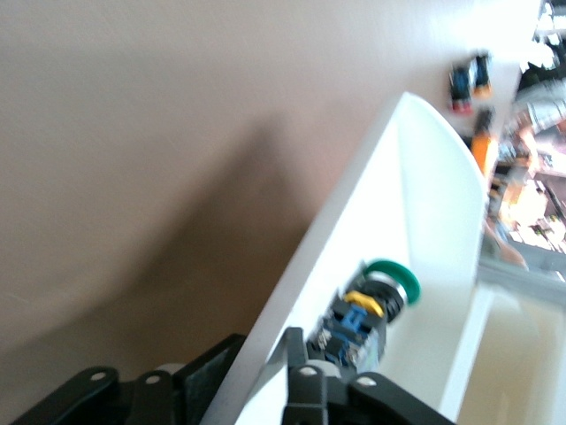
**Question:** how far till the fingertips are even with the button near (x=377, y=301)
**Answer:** Approximately 0.071 m.

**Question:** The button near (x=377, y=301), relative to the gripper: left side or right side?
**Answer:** Right.

